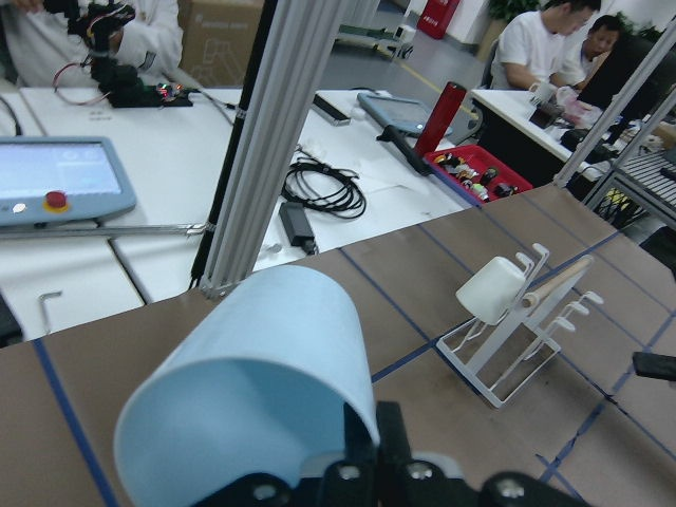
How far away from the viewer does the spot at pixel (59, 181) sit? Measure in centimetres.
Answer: Somewhere near 81.5 centimetres.
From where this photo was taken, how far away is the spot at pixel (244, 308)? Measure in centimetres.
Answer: 15.8 centimetres, roughly.
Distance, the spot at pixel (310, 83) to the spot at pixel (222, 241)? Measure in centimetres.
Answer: Somewhere around 22.3 centimetres.
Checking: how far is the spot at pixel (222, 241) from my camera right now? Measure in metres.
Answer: Approximately 0.614 metres.
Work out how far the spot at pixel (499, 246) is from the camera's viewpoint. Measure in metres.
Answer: Its depth is about 1.095 metres.
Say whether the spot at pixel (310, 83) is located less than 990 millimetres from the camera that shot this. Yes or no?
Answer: yes
